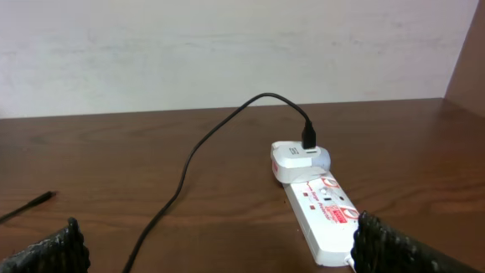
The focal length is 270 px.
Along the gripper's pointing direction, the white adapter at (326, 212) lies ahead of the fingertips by 6.7 inches.
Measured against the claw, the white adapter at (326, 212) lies right.
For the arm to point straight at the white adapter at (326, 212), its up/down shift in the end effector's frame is 4.5 inches down.
